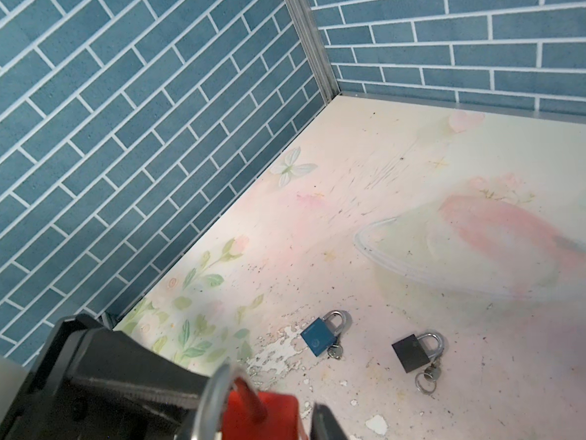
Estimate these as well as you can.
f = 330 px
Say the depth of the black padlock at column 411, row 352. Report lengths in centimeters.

39.0 cm

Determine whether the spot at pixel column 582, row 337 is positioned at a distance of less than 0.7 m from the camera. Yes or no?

Yes

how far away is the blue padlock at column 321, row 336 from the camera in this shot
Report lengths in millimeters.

441 mm

